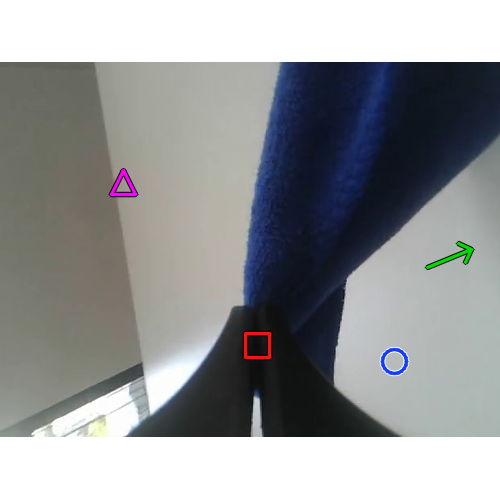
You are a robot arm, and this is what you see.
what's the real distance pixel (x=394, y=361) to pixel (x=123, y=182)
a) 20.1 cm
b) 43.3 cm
b) 43.3 cm
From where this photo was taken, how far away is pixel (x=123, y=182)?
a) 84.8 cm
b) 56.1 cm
b) 56.1 cm
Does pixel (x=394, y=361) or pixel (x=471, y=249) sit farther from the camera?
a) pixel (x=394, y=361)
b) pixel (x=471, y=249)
a) pixel (x=394, y=361)
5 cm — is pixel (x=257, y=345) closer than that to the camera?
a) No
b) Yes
a) No
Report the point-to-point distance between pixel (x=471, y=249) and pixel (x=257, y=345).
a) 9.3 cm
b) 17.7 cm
b) 17.7 cm
